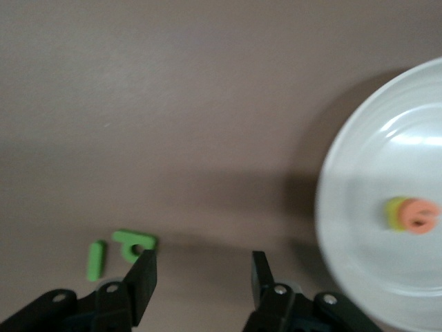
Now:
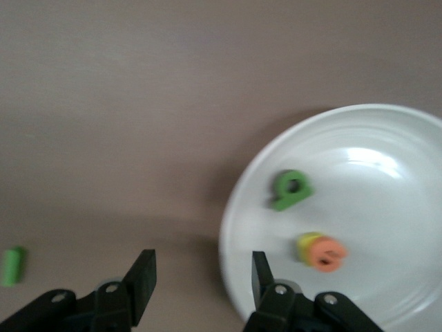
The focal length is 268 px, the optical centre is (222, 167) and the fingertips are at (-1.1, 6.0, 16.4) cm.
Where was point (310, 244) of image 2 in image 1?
[398, 209]
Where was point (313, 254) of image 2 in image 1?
[404, 217]
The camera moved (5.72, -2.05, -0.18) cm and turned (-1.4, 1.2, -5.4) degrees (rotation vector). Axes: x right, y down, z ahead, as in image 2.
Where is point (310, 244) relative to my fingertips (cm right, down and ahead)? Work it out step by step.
Same point in image 1: (398, 209)
Lens distortion: small
Without the rotation = (398, 209) rotated by (1.4, -1.2, 5.4) degrees = (385, 218)
Shift in x = 385 − 310 = 75 px
Pixels from centre = 385 − 222 = 163 px
Depth = (focal length × move right − pixels from centre × move ahead) ÷ shift = (268 × 5.72 − 163 × (-0.18)) ÷ 75 = (1532.96 − (-29.34)) ÷ 75 = 1562.3 ÷ 75 = 20.8 cm
Right of the camera = (x − centre x) × depth ÷ focal length = (310 − 222) × 20.8 ÷ 268 = 6.8 cm
Down from the camera = (y − centre y) × depth ÷ focal length = (244 − 167) × 20.8 ÷ 268 = 6.0 cm
From the fingertips = (right, down, depth) − fingertips = (6.8, 6.0, 20.8) − (-1.1, 6.0, 16.4) = (7.9, 0.0, 4.4) cm
Would the fingertips close on that exact spot? no
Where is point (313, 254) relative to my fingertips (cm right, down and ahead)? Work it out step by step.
Same point in image 1: (404, 217)
Lens distortion: small
Without the rotation = (404, 217) rotated by (1.4, -1.2, 5.4) degrees = (390, 226)
Shift in x = 390 − 313 = 77 px
Pixels from centre = 390 − 222 = 168 px
Depth = (focal length × move right − pixels from centre × move ahead) ÷ shift = (268 × 5.72 − 168 × (-0.18)) ÷ 77 = (1532.96 − (-30.24)) ÷ 77 = 1563.2 ÷ 77 = 20.3 cm
Right of the camera = (x − centre x) × depth ÷ focal length = (313 − 222) × 20.3 ÷ 268 = 6.9 cm
Down from the camera = (y − centre y) × depth ÷ focal length = (254 − 167) × 20.3 ÷ 268 = 6.6 cm
From the fingertips = (right, down, depth) − fingertips = (6.9, 6.6, 20.3) − (-1.1, 6.0, 16.4) = (8.0, 0.6, 3.9) cm
Would the fingertips close on that exact spot? no
